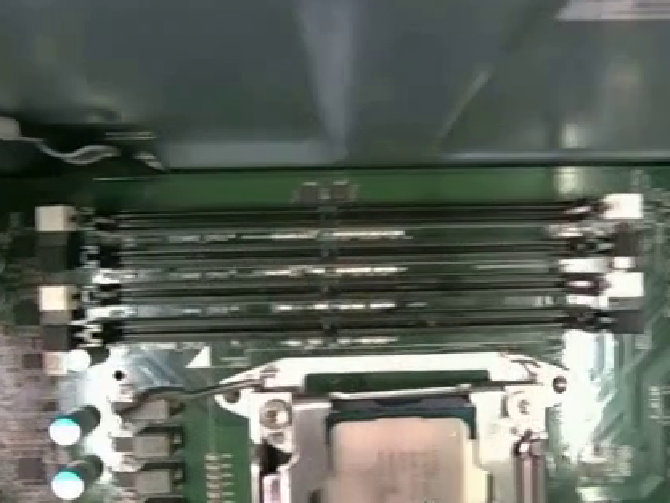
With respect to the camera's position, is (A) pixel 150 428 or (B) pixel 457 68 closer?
(B) pixel 457 68

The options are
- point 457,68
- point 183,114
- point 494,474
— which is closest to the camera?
point 457,68

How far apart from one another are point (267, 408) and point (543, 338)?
82 mm

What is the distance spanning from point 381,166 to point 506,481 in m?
0.096

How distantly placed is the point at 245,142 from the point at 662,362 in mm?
135

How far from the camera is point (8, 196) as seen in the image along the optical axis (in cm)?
18.5

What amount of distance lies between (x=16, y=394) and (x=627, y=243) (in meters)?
0.175

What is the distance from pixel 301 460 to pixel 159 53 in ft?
0.363

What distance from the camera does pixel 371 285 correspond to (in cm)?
18.1

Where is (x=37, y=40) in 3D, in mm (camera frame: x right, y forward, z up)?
(-44, 100, 31)

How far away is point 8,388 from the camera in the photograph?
0.601ft

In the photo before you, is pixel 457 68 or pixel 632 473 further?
pixel 632 473

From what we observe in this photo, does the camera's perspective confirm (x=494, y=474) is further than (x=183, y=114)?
Yes

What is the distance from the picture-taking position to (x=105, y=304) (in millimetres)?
176

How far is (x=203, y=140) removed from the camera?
0.164m

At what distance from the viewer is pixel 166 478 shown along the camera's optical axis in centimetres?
17.5

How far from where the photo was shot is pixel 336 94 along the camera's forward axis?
4.80 inches

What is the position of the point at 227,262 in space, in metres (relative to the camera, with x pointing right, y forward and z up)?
(-0.030, 0.182, -0.003)

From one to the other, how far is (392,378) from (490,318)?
1.30 inches

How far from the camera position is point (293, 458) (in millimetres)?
169

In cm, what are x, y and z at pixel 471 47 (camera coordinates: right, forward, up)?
(2.0, 9.6, 3.0)

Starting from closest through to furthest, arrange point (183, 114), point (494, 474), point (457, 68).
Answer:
point (457, 68), point (183, 114), point (494, 474)

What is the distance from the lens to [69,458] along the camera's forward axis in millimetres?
182
